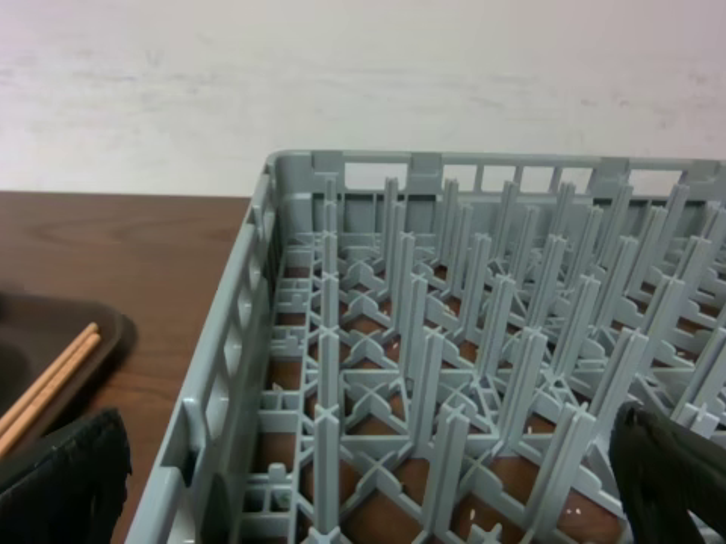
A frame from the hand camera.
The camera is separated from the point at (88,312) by 38.4 cm.
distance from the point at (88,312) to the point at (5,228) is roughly 21.9 cm
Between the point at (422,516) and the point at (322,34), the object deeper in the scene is the point at (322,34).
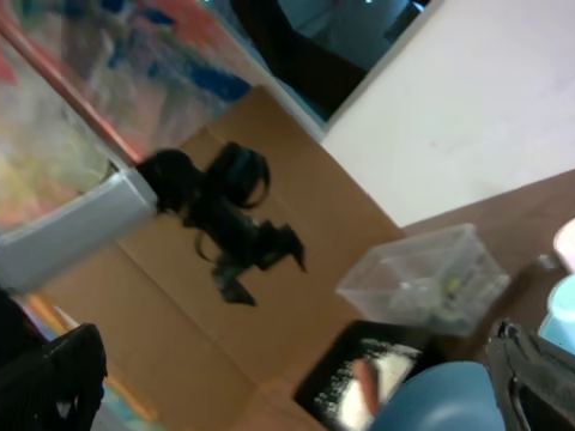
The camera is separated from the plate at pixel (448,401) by 41.4 cm.
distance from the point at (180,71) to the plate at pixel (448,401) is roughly 103.9 cm
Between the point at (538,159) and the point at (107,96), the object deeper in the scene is the point at (107,96).
